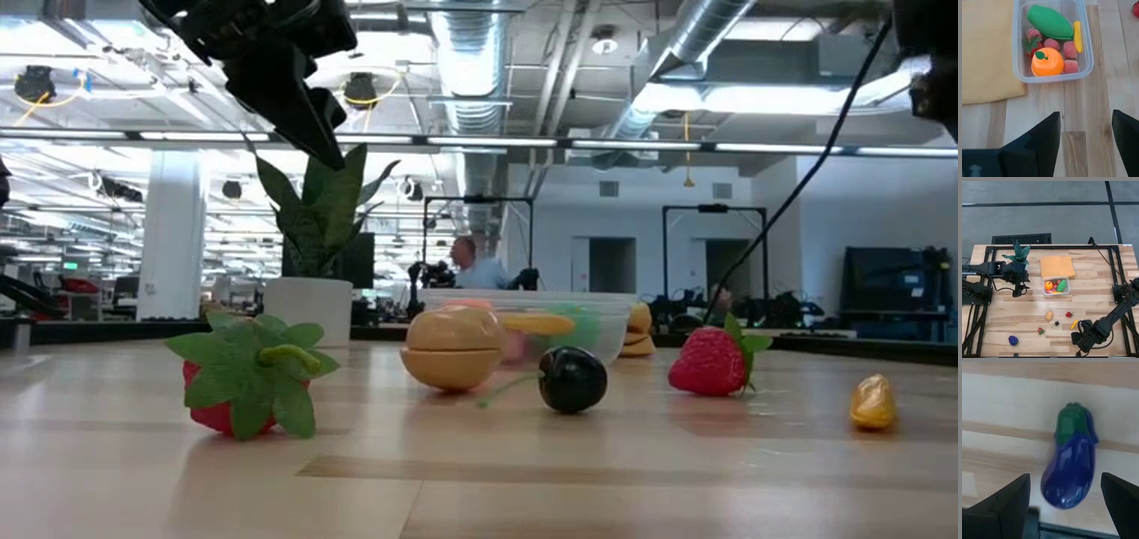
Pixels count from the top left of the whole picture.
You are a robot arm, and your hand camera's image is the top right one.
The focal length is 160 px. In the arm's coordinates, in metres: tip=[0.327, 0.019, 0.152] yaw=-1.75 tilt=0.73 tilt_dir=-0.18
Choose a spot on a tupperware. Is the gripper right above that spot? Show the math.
Tupperware: at (1087, 58)
Going straight down, the gripper lands at: (1077, 139)
Gap right in the picture ≈ 0.015 m
Gap up in the picture ≈ 0.115 m
Picture right, in the arm's axes = (cos(yaw), sin(yaw)) = (cos(-1.75), sin(-1.75)) = (-0.178, -0.984)
Picture up, in the arm's axes = (-sin(yaw), cos(yaw)) = (0.984, -0.178)
Move = gap right * picture right + gap up * picture up = 0.015 * (-0.178, -0.984) + 0.115 * (0.984, -0.178) = (0.110, -0.035) m
Goal = tip + move = (0.327, 0.019) + (0.110, -0.035) = (0.437, -0.016) m
Length of the move = sqrt(0.110^2 + (-0.035)^2) = 0.115 m
Lined up (within 0.02 m)? 0.115 >= 0.02, so no
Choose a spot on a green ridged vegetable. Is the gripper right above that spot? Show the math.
Green ridged vegetable: at (1050, 21)
Going straight down, the gripper lands at: (1077, 139)
Gap right in the picture ≈ -0.046 m
Gap up in the picture ≈ 0.190 m
Picture right, in the arm's axes = (cos(yaw), sin(yaw)) = (cos(-1.75), sin(-1.75)) = (-0.178, -0.984)
Picture up, in the arm's axes = (-sin(yaw), cos(yaw)) = (0.984, -0.178)
Move = gap right * picture right + gap up * picture up = -0.046 * (-0.178, -0.984) + 0.190 * (0.984, -0.178) = (0.195, 0.011) m
Goal = tip + move = (0.327, 0.019) + (0.195, 0.011) = (0.522, 0.030) m
Length of the move = sqrt(0.195^2 + 0.011^2) = 0.195 m
Lined up (within 0.02 m)? 0.195 >= 0.02, so no
